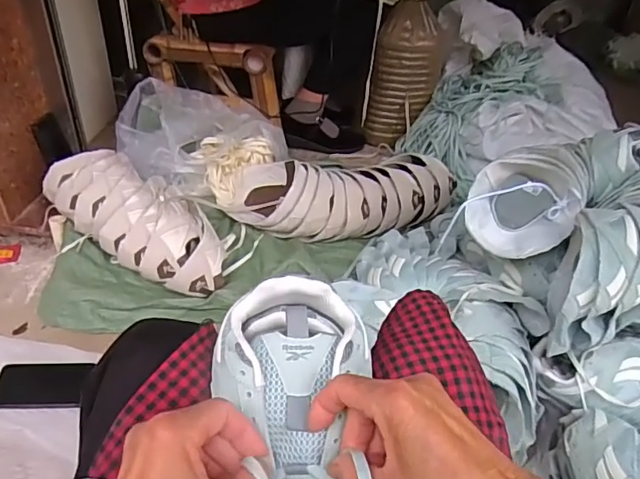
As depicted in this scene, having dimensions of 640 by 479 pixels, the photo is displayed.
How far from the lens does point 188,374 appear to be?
1.246 feet

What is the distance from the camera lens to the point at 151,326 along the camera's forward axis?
0.446 meters

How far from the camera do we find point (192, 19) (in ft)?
3.463

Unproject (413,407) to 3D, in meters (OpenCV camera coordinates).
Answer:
(0.054, 0.096, 0.291)

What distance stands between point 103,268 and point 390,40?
829mm

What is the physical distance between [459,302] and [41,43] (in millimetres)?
944

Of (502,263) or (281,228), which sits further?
(281,228)

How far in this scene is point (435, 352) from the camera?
39.7 cm

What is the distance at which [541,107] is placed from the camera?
1.175 metres

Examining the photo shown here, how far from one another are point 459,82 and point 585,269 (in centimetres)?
80.2

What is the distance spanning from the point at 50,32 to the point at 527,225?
96.9 centimetres

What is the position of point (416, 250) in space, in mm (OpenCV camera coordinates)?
(174, 20, 913)

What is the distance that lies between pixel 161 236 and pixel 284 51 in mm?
646

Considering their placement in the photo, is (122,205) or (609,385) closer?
(609,385)

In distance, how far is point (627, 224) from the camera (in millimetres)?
694

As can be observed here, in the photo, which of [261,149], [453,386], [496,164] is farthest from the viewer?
[261,149]

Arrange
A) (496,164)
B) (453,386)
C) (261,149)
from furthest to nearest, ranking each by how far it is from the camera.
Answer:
1. (261,149)
2. (496,164)
3. (453,386)

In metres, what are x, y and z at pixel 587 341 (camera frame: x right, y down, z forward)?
(0.378, 0.145, 0.721)

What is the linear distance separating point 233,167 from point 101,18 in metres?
0.550

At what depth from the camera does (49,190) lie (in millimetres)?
977

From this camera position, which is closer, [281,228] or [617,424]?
[617,424]

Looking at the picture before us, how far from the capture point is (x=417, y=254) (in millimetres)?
887

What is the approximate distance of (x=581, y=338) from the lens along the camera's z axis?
0.729 metres
